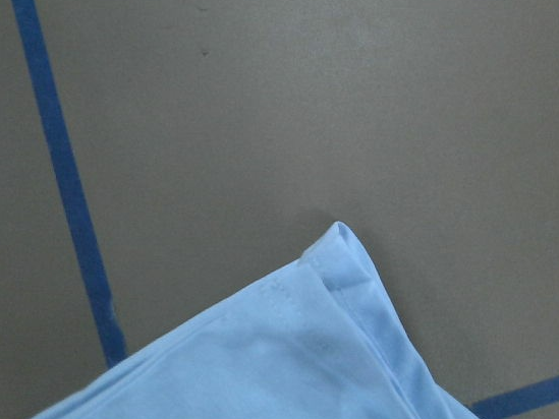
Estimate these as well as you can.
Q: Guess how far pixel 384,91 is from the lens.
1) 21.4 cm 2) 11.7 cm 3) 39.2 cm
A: 1) 21.4 cm
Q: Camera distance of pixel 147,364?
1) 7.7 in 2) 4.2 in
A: 1) 7.7 in
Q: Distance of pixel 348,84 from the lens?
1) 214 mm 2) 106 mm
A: 1) 214 mm
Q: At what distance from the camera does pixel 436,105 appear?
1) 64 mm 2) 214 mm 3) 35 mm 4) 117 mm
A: 2) 214 mm
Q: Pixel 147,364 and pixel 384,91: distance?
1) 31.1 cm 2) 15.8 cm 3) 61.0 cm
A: 2) 15.8 cm
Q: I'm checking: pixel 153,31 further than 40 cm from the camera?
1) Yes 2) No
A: 2) No
